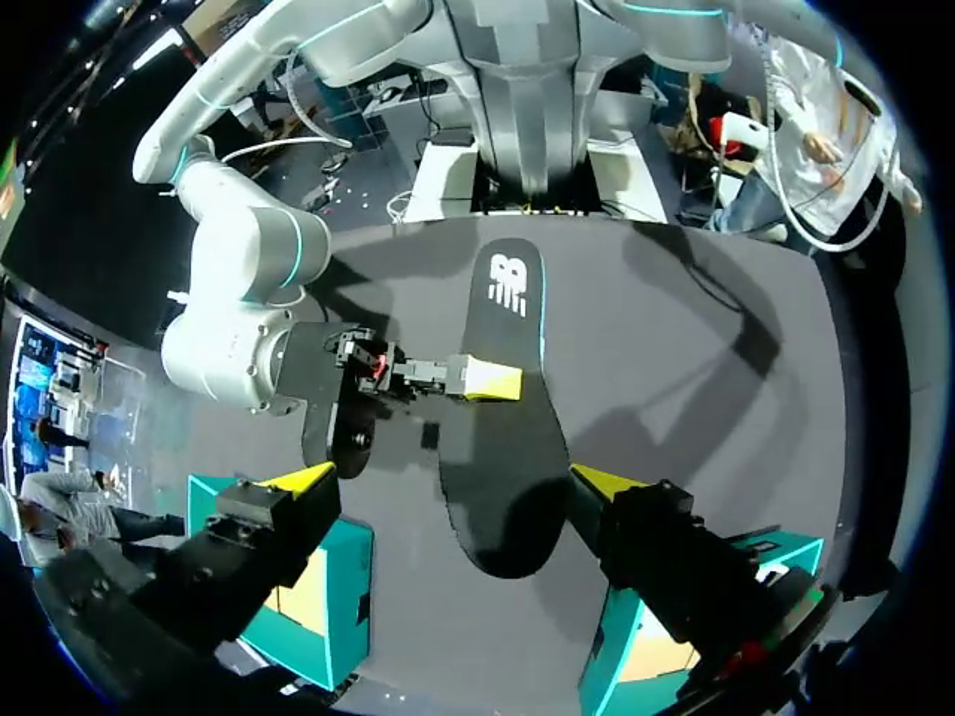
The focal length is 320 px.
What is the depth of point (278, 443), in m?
0.54
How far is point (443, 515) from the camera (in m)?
0.45
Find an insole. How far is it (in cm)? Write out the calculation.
Pixel: (502, 451)
Opposite edges: (445, 414), (551, 404)
Apparent size = sqrt((551 - 445)**2 + (414 - 404)**2) = 106 px
Actual size ~ 7.2 cm
Distance = focal length * actual size / apparent size = 320 * 7.2 / 106 = 21.7 cm
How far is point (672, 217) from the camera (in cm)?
132.5
